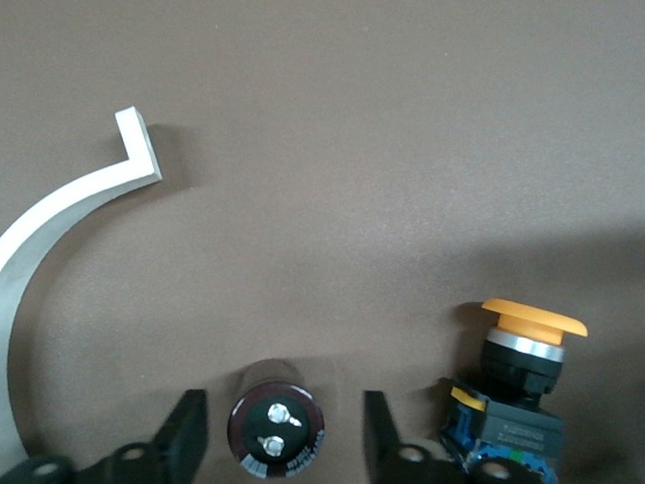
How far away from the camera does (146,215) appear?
179 millimetres

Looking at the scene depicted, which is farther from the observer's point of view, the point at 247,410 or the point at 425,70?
the point at 425,70

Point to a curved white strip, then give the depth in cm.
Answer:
(19, 279), 16.1 cm

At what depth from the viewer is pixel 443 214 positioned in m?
0.20

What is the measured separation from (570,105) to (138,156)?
0.623ft

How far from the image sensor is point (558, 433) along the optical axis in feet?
0.54

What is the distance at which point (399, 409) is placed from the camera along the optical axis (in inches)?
7.31

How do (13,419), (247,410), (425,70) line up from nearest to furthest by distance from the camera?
(247,410) < (13,419) < (425,70)

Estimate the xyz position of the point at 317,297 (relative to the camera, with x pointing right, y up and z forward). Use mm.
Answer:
(-2, -23, 186)

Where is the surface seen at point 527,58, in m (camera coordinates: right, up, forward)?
(0.094, 0.084, 0.211)

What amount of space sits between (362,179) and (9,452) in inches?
6.61

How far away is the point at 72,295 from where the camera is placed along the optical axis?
0.564 ft

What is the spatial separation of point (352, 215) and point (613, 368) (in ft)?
0.45

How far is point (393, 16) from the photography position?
20.3 centimetres

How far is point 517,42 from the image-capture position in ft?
0.69

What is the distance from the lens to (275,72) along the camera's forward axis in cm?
19.3

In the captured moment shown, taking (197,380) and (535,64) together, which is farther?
(535,64)

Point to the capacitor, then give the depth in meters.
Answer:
(276,436), 0.133 meters

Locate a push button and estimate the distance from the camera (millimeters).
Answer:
(519, 388), 171 millimeters

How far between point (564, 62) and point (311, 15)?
0.391ft
